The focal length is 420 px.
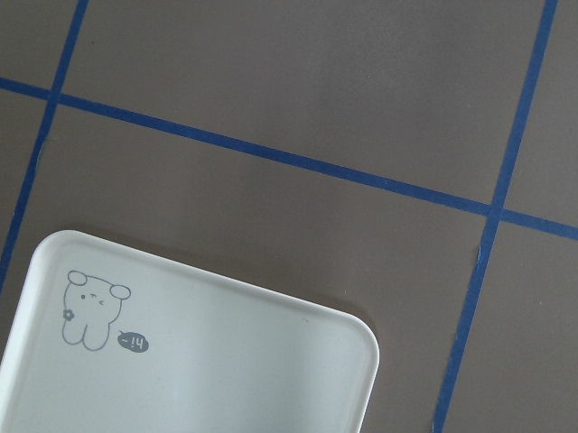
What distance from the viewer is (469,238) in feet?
1.153

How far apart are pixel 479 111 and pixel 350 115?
10.8 centimetres

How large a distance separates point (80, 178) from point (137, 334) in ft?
0.492

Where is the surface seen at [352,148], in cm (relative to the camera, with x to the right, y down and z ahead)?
(5.5, -5.8, 36.1)

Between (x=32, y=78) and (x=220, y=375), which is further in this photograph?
(x=32, y=78)

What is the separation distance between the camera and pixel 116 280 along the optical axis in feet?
1.212

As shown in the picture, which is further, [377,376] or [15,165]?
[15,165]

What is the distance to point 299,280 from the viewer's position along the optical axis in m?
0.361

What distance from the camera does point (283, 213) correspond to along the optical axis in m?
0.364

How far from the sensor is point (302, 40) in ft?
1.207

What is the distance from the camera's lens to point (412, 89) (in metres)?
0.359

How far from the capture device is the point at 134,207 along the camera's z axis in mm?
374

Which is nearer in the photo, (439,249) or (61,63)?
(439,249)

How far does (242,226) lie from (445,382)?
217mm

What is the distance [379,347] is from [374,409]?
5.2 centimetres

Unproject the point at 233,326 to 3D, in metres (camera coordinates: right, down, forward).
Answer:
(-0.048, 0.096, 0.361)

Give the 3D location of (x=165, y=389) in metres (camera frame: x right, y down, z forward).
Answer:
(-0.108, 0.152, 0.363)

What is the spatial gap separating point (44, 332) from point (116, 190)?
0.142m

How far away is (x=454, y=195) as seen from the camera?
354 mm

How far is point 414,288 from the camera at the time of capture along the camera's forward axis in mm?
354

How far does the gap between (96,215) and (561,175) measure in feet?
1.327
